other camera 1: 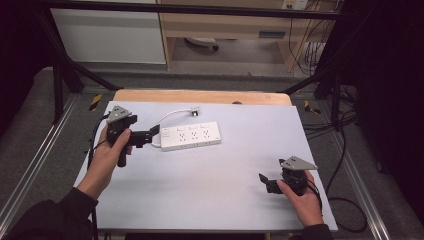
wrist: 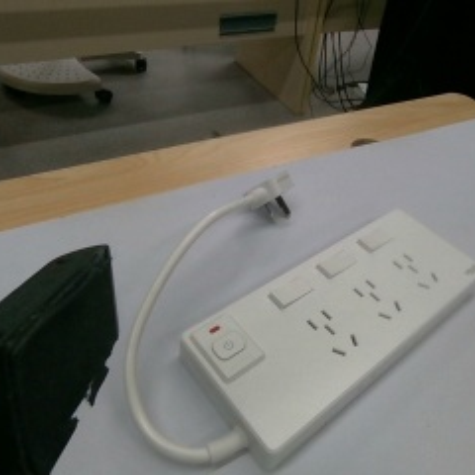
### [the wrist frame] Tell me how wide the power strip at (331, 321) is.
Roughly 86 mm.

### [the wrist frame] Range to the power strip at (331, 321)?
Roughly 269 mm.

